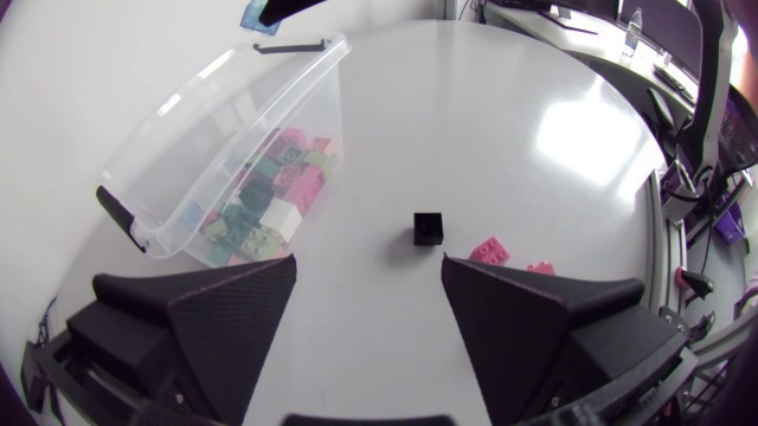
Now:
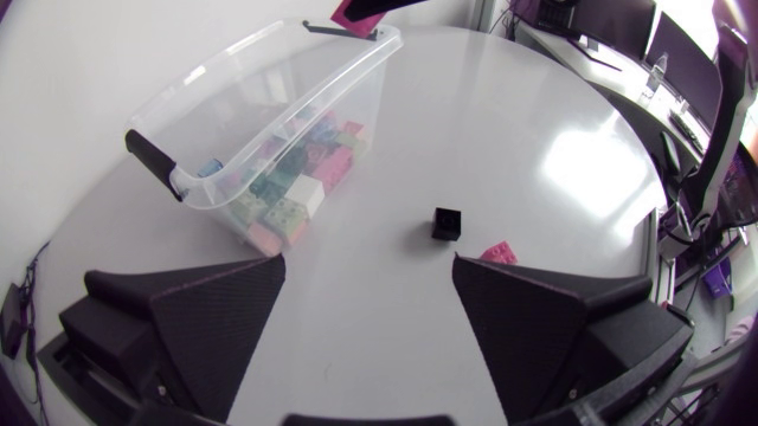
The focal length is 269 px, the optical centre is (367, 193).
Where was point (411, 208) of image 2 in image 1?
[392, 215]
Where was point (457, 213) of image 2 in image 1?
[437, 215]
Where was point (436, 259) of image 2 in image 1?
[422, 266]
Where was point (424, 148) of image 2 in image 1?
[399, 150]
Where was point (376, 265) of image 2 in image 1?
[360, 281]
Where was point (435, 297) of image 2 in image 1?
[426, 306]
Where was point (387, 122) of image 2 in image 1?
[359, 130]
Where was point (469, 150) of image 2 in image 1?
[447, 145]
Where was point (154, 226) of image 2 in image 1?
[148, 269]
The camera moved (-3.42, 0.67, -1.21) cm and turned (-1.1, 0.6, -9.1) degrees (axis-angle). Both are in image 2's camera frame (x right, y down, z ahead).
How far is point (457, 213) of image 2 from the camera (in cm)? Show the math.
Same point in image 1: (437, 215)
Lens distortion: small
With the camera's turn undone = (437, 215) rotated by (1.1, -0.6, 9.1) degrees = (430, 220)
Parallax in x = 430 − 457 = -27 px
Pixels from centre = 430 − 367 = 63 px
Depth = (focal length × move right − pixels from centre × move ahead) ÷ parallax = (269 × (-3.42) − 63 × (-1.21)) ÷ (-27) = (-919.98 − (-76.23)) ÷ (-27) = -843.75 ÷ (-27) = 31.2 cm
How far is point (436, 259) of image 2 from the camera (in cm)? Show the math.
Same point in image 1: (422, 266)
Lens distortion: small
With the camera's turn undone = (422, 266) rotated by (1.1, -0.6, 9.1) degrees = (407, 268)
Parallax in x = 407 − 436 = -29 px
Pixels from centre = 407 − 367 = 40 px
Depth = (focal length × move right − pixels from centre × move ahead) ÷ parallax = (269 × (-3.42) − 40 × (-1.21)) ÷ (-29) = (-919.98 − (-48.4)) ÷ (-29) = -871.58 ÷ (-29) = 30.1 cm
